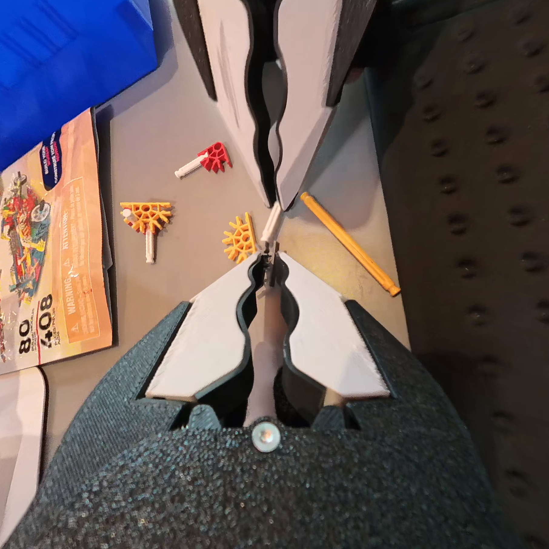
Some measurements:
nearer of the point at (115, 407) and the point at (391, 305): the point at (115, 407)
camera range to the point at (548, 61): 123 mm
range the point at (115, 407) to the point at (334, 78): 138 mm
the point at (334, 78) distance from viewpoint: 104 mm
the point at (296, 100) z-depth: 114 mm
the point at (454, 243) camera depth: 120 mm
